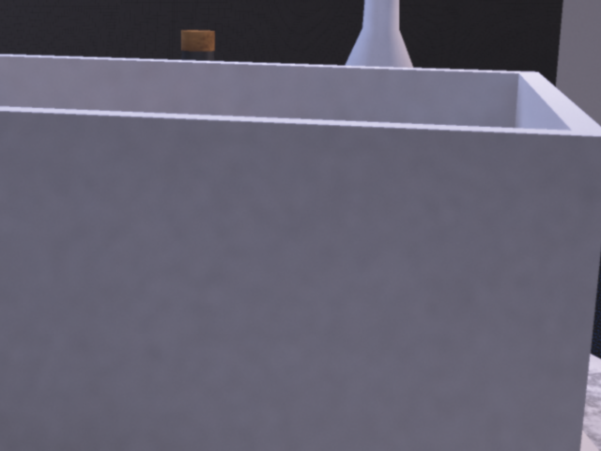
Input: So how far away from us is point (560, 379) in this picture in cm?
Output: around 41.3 centimetres
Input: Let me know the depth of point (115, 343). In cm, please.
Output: around 43.6 centimetres
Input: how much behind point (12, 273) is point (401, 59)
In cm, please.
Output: around 44.4 centimetres
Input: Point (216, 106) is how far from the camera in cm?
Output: around 69.8 centimetres
